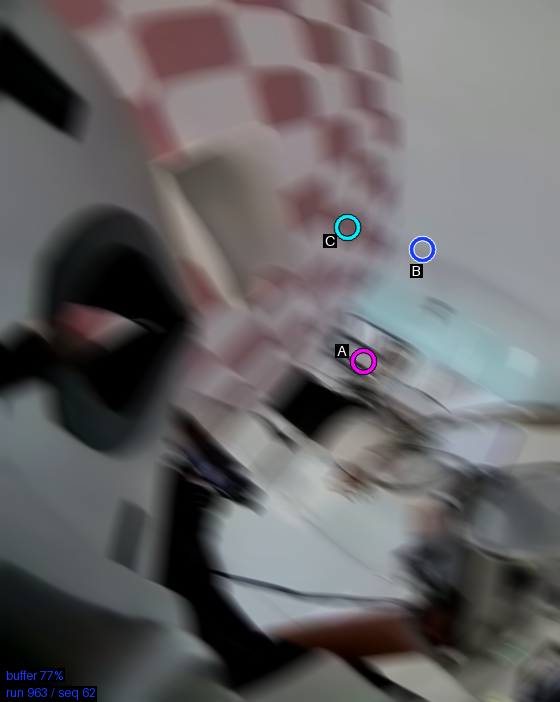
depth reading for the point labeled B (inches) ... 37.2
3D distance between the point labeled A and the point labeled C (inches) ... 138.8
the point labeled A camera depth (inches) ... 138.3
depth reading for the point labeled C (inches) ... 12.3
